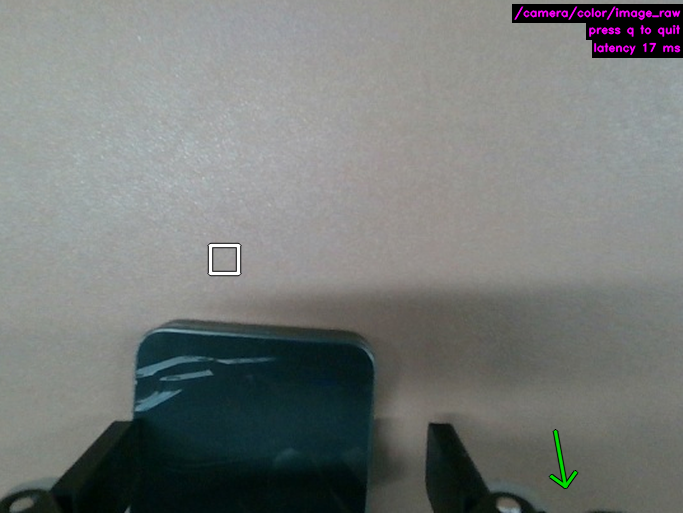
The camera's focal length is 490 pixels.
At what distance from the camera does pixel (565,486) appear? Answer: 163 mm
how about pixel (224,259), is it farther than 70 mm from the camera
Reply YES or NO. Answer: YES
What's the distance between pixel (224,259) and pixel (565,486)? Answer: 134 mm
